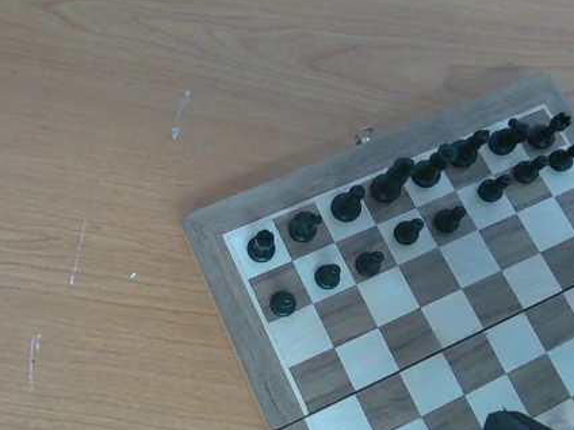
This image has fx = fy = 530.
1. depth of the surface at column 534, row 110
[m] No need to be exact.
approx. 0.40 m
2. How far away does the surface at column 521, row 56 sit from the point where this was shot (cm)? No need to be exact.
approx. 45 cm
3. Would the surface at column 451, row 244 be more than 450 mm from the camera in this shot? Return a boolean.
false
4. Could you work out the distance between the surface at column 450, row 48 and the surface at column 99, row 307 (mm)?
approx. 330 mm
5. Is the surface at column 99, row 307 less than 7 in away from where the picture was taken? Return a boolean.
false
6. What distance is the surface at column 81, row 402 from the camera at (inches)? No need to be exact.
approx. 12 in
